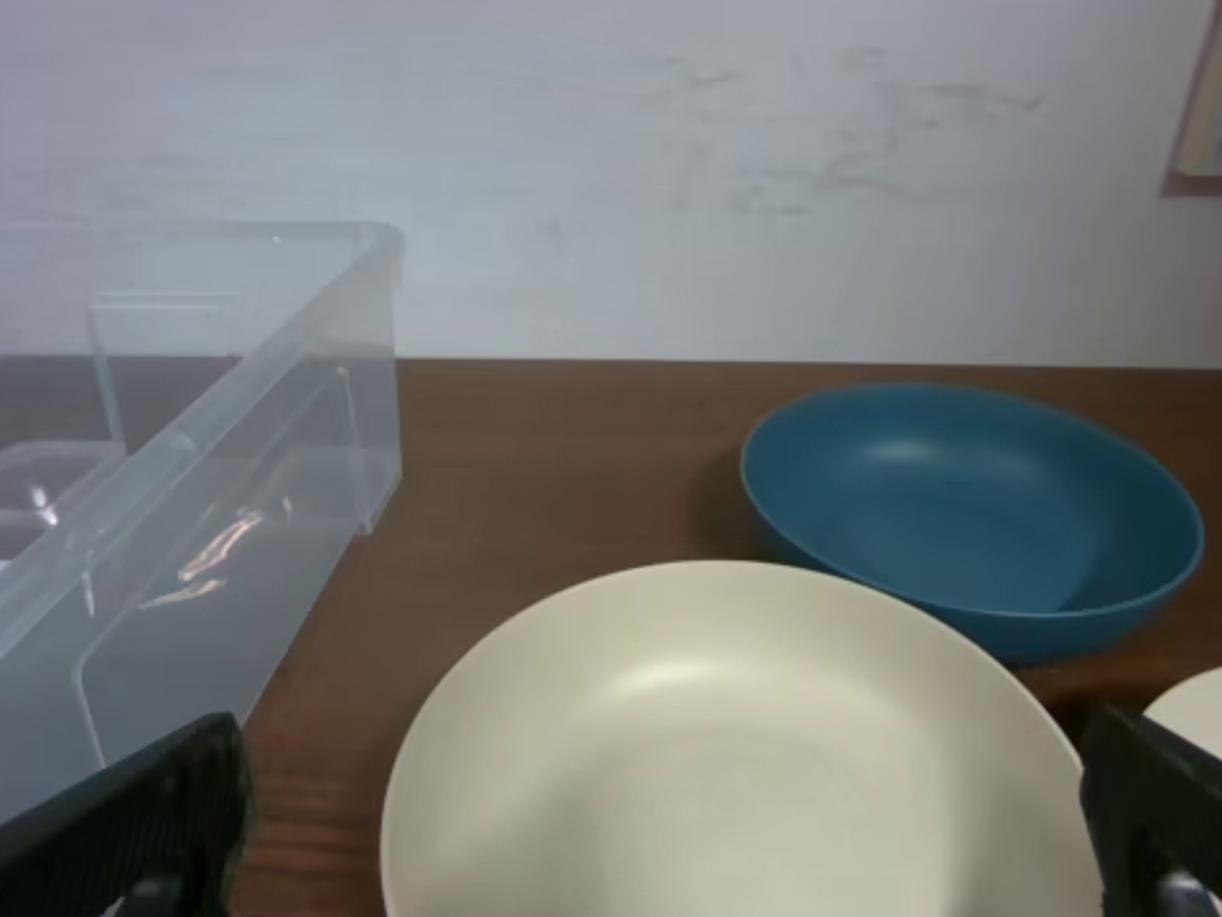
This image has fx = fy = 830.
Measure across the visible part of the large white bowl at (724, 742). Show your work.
True size ≈ 19.5 cm
Opposite edges: (406, 739), (1065, 739)
Size in the image = 1065 - 406 = 659 px
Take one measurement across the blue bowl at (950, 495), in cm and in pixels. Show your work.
True size ≈ 20.2 cm
Opposite edges: (772, 412), (1168, 599)
Size in the image = sqrt((1168 - 772)^2 + (599 - 412)^2) = 438 px
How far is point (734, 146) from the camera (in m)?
0.552
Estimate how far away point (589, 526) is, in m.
0.435
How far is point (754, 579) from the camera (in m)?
0.315
